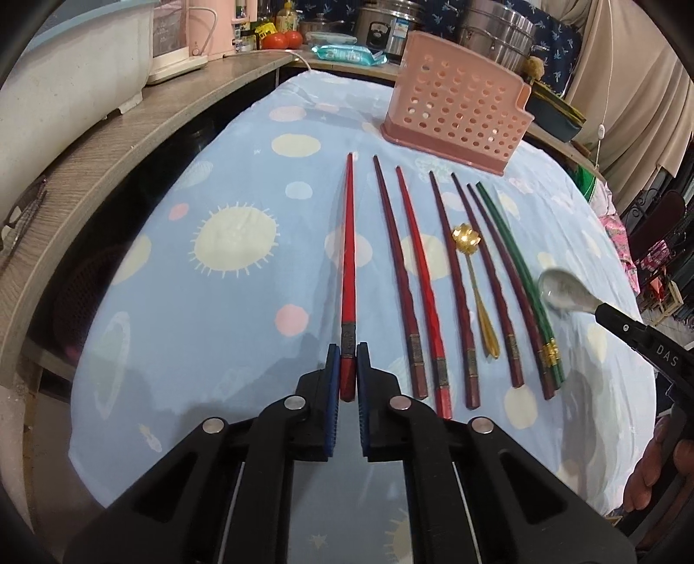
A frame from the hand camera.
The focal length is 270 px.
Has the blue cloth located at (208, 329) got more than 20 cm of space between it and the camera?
no
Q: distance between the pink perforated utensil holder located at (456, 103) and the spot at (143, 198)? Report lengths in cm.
Around 59.6 cm, point to point.
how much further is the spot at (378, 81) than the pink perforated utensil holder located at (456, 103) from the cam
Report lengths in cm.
Looks like 29.2 cm.
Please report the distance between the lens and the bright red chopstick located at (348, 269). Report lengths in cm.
I'd say 17.4 cm.
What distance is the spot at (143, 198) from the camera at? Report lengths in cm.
Maybe 42.9 cm.
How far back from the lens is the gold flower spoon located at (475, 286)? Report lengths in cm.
Approximately 19.4 cm.
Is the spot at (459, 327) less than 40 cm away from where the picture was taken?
yes
